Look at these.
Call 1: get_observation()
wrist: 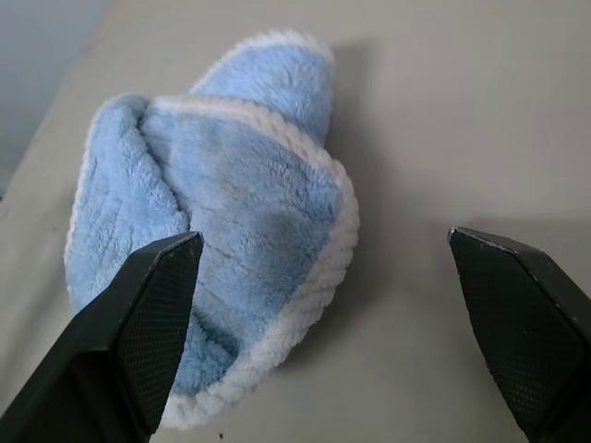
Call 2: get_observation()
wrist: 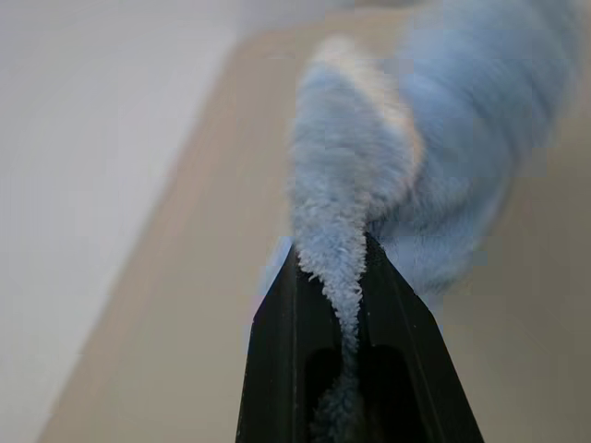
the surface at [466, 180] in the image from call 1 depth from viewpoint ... 10.2 cm
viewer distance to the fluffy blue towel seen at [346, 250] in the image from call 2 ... 6.9 cm
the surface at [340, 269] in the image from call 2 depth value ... 6.8 cm
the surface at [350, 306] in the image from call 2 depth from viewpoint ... 6.5 cm
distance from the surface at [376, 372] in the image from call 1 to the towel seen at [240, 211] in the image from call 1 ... 6.2 cm
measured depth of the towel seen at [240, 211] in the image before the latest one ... 11.8 cm
